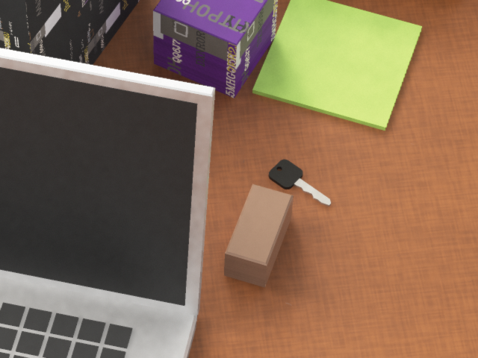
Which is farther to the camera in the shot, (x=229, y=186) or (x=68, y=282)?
(x=229, y=186)

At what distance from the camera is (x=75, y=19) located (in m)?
1.263

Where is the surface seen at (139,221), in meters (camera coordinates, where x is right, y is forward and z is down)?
(-0.065, 1.138, 0.028)

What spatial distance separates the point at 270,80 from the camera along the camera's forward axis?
4.354 feet

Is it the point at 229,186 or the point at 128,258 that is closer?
the point at 128,258

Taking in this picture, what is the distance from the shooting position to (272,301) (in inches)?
47.98

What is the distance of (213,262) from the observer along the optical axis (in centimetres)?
123.6

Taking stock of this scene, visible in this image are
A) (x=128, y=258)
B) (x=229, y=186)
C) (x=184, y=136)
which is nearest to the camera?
(x=184, y=136)

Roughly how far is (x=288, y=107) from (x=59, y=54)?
181 millimetres

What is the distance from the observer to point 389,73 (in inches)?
52.54

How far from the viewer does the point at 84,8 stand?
127.1 cm

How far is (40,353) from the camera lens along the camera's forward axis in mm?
1176

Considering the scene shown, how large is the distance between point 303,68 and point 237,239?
18.5 cm

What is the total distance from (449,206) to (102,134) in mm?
306

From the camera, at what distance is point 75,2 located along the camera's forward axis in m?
1.250

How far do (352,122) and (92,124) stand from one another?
29.0 cm

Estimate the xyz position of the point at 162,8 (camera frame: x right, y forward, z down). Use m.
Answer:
(-0.057, 1.286, -0.126)
